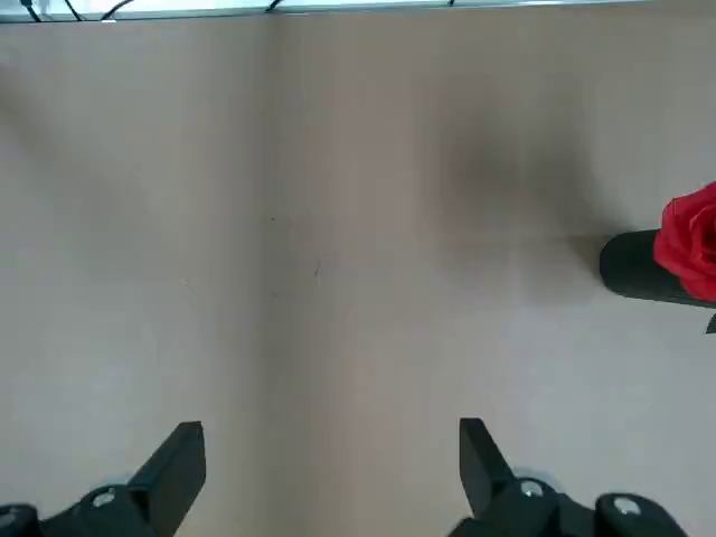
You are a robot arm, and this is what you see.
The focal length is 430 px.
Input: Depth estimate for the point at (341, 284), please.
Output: 64.0cm
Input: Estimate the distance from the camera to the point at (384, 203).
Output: 63.8cm
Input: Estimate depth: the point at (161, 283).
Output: 64.2cm
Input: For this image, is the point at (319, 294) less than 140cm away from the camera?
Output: yes
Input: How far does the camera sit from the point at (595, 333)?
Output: 63.9cm
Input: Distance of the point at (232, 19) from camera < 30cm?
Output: no
